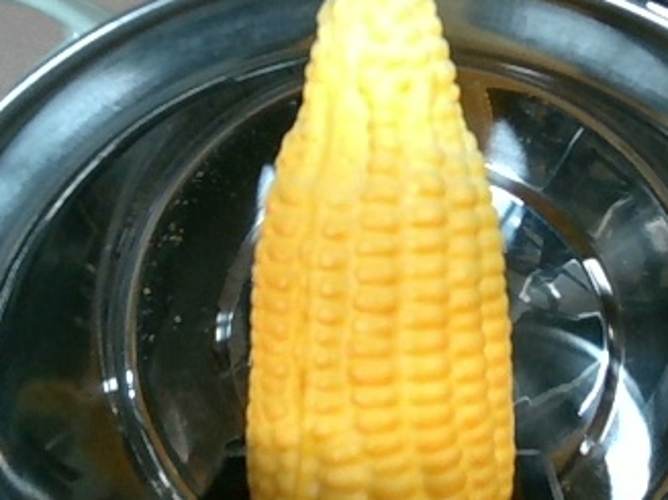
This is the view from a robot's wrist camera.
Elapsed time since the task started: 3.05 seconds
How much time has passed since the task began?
3.05 seconds have passed since the task began.
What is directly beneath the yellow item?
A shiny, dark, round dish
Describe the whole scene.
A yellow ear of corn with visible rows of kernels fills the middle of the view. Behind it is a shiny, round, dish-like object with dark areas and bright reflections. A bit of brownish surface shows at the upper left corner.
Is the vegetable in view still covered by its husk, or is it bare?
Bare, with no husk
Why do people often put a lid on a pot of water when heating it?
A lid keeps the heat in, so the water boils sooner.
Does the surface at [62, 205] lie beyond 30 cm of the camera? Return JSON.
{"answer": false}
